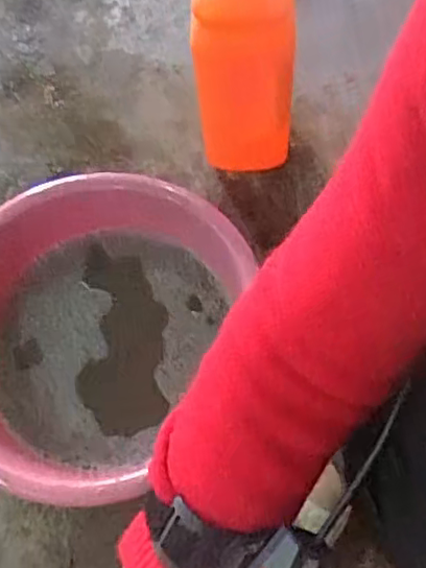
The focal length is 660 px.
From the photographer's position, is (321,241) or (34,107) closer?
(321,241)

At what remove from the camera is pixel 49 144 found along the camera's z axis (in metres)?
0.860

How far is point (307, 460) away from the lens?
352 millimetres

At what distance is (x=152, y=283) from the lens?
0.756m

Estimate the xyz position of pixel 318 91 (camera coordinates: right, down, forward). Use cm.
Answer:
(14.2, -25.7, 86.6)

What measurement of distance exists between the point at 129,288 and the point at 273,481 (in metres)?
0.442

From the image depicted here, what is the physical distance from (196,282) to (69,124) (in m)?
0.286

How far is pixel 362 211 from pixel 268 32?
45.7 cm

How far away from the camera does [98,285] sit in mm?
756

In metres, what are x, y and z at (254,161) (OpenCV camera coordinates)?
(0.051, -0.152, 0.811)

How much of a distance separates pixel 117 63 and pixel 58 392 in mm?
460

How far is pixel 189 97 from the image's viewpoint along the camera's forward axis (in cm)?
88.4

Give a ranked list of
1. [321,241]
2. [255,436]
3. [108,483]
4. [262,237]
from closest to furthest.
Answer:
[321,241], [255,436], [108,483], [262,237]

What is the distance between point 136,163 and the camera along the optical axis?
0.853m

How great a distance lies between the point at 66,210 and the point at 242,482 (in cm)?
47.6

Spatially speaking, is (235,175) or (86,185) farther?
(235,175)

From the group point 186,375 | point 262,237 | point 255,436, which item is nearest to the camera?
point 255,436

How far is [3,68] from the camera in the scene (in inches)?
34.88

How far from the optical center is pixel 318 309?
0.294 m

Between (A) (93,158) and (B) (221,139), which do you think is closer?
(B) (221,139)

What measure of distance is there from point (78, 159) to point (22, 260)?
0.624ft

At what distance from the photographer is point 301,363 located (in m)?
0.316

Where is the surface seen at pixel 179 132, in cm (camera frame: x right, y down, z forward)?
(-4.4, -20.0, 86.7)
